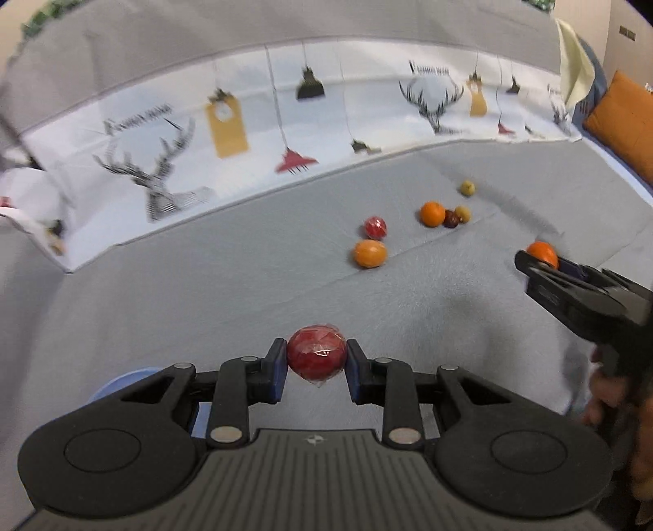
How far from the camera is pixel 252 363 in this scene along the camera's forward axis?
0.103 m

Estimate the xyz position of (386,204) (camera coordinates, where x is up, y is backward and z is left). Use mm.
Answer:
(108, -459, -107)

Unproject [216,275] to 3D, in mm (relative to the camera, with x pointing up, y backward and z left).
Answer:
(-4, -375, 131)

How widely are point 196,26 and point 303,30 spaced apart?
0.647 feet

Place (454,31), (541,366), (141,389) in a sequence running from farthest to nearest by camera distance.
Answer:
(454,31), (541,366), (141,389)

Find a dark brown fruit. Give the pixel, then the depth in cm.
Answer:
(451,219), 41.8 cm

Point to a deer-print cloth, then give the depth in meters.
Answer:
(245, 123), 0.502 meters

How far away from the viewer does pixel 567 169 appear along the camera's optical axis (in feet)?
1.807

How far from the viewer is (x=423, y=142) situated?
0.578 metres

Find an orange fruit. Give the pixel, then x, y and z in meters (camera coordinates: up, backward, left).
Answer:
[369, 253], at (0.023, -0.366, -0.063)

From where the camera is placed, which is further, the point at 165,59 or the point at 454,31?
the point at 454,31

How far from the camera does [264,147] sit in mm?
530

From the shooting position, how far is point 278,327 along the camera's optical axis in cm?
32.7

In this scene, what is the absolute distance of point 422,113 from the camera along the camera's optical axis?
60.7cm

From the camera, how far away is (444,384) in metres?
0.086

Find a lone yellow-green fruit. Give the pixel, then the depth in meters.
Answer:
(467, 188), 0.462 meters

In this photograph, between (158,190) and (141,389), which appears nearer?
(141,389)

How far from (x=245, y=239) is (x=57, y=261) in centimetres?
32.6

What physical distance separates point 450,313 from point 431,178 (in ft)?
0.921

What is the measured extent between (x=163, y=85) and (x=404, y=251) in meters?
0.491

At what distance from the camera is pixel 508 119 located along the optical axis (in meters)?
0.675

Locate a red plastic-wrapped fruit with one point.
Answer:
(316, 356)
